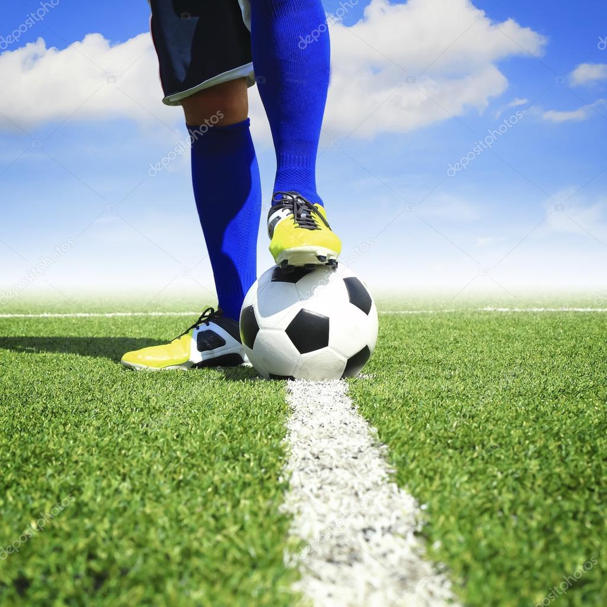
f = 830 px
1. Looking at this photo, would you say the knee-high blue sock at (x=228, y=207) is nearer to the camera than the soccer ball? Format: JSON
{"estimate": false}
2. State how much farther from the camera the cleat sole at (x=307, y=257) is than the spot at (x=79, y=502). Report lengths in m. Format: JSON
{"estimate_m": 0.35}
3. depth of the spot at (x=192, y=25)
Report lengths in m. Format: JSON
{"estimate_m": 1.53}
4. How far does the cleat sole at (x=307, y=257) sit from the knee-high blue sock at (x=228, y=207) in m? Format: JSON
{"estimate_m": 0.42}
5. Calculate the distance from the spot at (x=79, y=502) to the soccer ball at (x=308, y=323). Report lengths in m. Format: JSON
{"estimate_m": 0.50}
